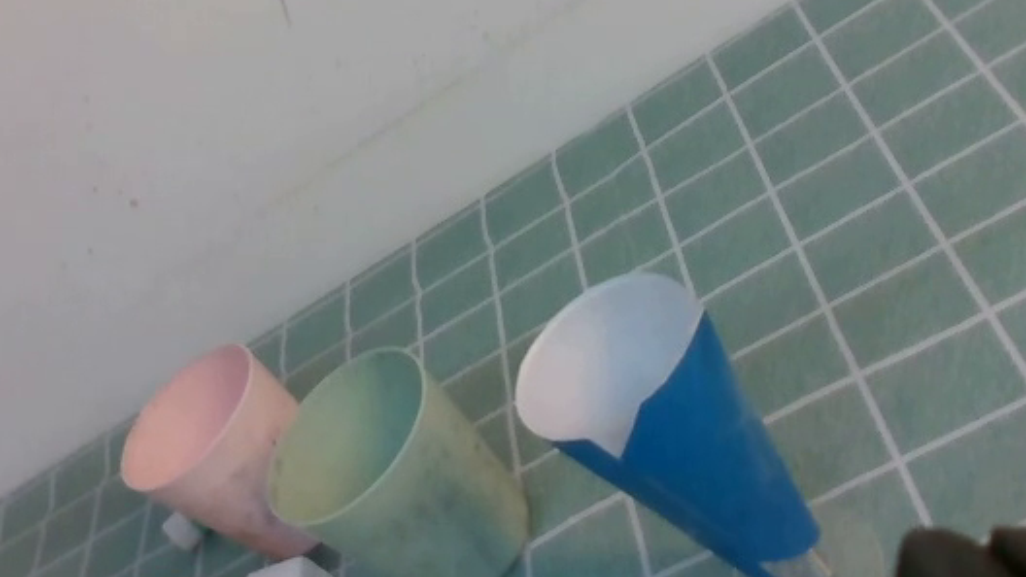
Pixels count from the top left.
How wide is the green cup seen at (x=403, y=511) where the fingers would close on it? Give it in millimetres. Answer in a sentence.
Width-wise, the green cup seen at (x=403, y=511) comes in at 69 millimetres.
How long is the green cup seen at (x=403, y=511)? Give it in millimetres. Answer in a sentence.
At full length, the green cup seen at (x=403, y=511) measures close to 107 millimetres.
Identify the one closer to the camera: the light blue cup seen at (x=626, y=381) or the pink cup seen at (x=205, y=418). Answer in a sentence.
Comparing how far the light blue cup seen at (x=626, y=381) and the pink cup seen at (x=205, y=418) are from the camera, the nearer is the light blue cup.
